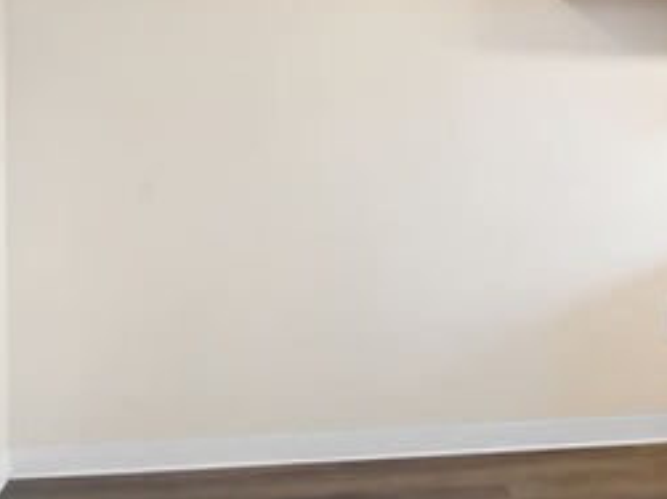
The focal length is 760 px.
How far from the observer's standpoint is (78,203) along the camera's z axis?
2.96 meters

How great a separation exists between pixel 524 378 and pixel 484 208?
28.6 inches

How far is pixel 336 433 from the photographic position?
10.3ft

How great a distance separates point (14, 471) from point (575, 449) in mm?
2173

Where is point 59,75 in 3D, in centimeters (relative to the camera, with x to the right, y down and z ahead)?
(-100, -65, 288)

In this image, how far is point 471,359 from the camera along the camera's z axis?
10.3ft

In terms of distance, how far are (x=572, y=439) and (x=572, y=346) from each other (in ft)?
1.27

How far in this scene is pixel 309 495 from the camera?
9.38ft

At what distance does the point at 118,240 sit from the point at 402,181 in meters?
1.11

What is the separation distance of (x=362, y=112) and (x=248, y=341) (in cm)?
100

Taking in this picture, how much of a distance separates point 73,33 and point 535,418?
2.37m

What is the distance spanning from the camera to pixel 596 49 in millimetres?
2994

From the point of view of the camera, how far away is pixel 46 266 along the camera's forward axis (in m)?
3.00

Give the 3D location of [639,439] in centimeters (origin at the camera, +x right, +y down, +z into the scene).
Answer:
(131, 80, 322)

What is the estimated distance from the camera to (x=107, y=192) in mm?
2967

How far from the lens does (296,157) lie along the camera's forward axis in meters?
3.00

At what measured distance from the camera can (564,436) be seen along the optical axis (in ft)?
10.5

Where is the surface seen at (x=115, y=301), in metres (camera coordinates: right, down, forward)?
(-0.81, 0.18, 3.03)
